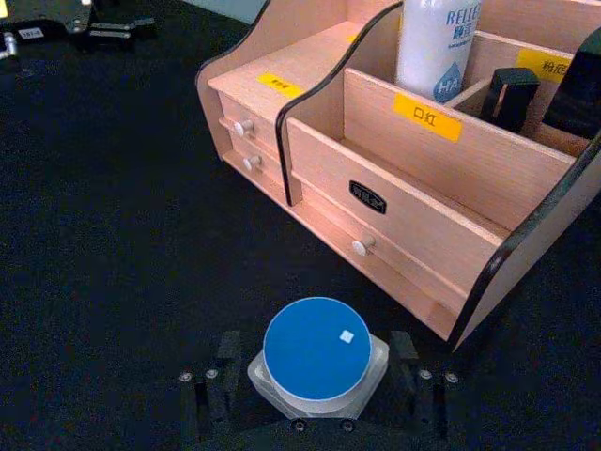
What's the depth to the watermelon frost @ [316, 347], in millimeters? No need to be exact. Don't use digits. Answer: one hundred seventy-eight millimetres
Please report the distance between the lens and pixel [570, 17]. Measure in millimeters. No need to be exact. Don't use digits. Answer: two hundred forty millimetres
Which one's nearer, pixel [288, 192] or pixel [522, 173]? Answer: pixel [522, 173]
